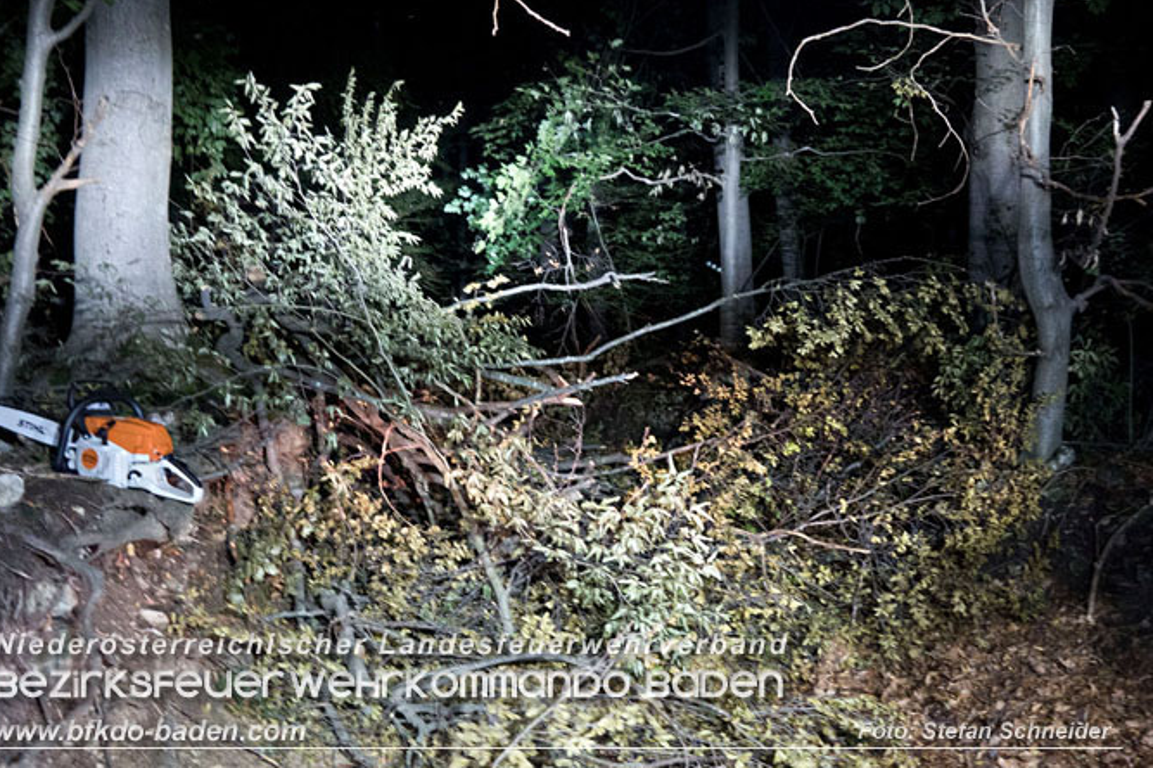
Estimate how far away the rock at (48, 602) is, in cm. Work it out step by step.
Endpoints: (25, 602), (78, 602)
True span ~ 22.4 cm
Span in the image = 78 - 25 = 53 px
Focal length ~ 960 px
Distance = focal length * true span / span in the image = 960 * 22.4 / 53 = 405.7 cm
